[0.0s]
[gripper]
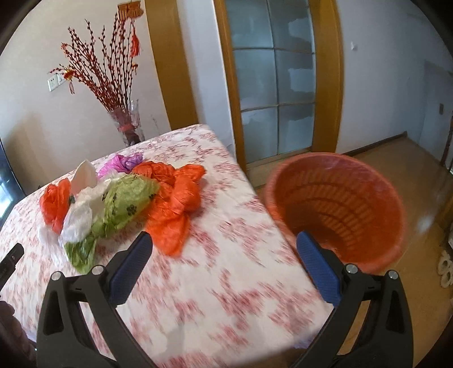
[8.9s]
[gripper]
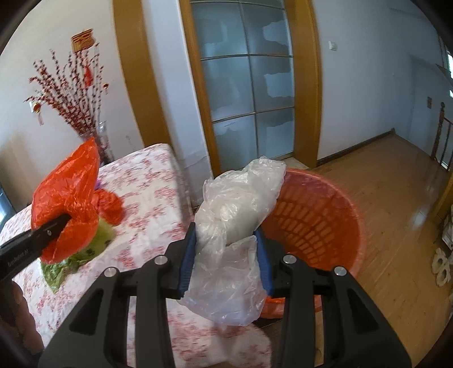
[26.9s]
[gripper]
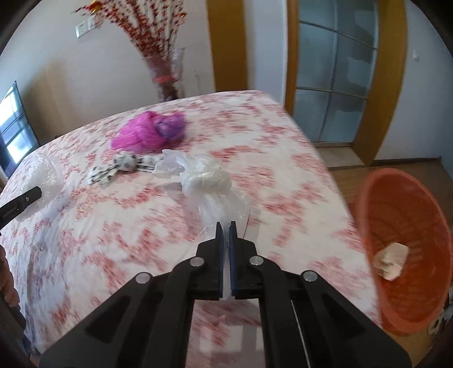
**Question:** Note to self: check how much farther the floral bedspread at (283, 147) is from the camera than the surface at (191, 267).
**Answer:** 6.5 inches

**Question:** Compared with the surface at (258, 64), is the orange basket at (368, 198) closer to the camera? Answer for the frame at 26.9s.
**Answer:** yep

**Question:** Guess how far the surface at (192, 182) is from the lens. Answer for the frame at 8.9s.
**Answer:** 45.9 inches

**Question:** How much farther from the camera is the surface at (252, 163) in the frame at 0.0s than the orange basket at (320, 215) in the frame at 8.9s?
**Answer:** 50.6 inches

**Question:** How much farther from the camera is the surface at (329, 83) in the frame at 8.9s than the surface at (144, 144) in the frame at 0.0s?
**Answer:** 24.5 inches

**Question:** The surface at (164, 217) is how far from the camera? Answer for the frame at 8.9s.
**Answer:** 10.8 inches

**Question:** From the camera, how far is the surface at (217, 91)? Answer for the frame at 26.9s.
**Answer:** 29.8 inches

